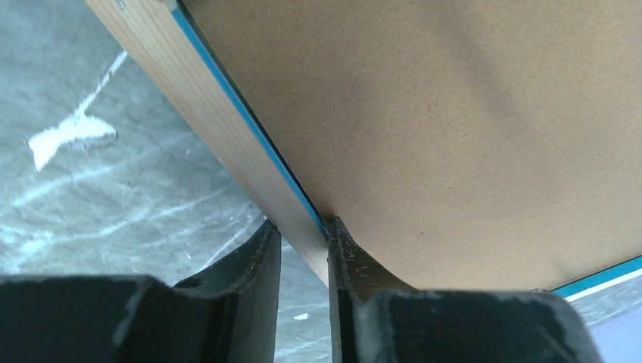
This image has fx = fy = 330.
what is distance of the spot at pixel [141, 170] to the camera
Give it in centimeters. 12.3 cm
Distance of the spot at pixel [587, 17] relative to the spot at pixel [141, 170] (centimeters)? 17.4 cm
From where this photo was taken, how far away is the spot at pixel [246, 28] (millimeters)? 99 mm
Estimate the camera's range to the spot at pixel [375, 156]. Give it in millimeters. 142 mm
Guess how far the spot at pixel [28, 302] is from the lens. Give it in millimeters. 33 mm
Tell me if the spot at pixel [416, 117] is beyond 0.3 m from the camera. No
